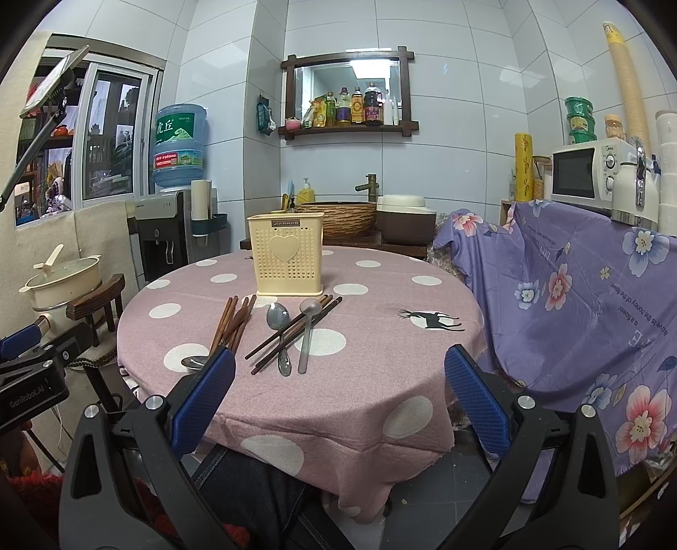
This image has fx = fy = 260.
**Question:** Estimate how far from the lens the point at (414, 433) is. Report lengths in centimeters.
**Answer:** Approximately 25.3 cm.

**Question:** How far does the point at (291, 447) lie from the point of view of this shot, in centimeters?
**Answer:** The point at (291, 447) sits about 21.5 cm away.

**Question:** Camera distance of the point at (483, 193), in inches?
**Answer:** Around 48.7 in.

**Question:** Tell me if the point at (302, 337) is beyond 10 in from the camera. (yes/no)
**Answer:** yes

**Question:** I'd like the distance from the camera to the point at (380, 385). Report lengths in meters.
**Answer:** Roughly 0.261 m from the viewpoint.

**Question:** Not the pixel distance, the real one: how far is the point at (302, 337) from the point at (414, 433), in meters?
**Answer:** 0.200 m

